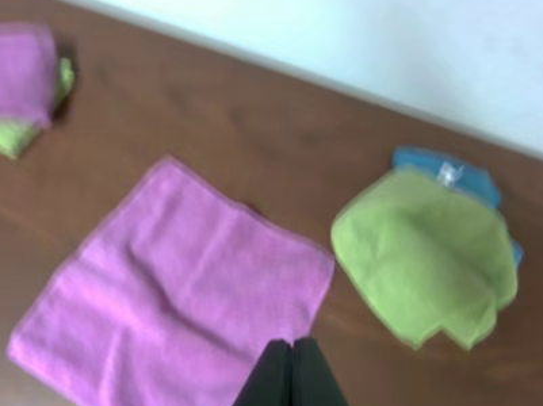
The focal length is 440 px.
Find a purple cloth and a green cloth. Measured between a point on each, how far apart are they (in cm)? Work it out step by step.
Purple cloth: at (188, 283), depth ≈ 53.0 cm
Green cloth: at (420, 238), depth ≈ 55.7 cm
Difference in the image plane ≈ 29.2 cm
Depth difference = 55.7 - 53.0 = 2.7 cm
Total distance = √(difference in the image plane² + depth difference²) = √(29.2² + 2.7²) = 29.3 cm
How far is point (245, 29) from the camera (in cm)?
66.2
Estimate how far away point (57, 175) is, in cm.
55.5
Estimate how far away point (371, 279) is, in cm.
55.8
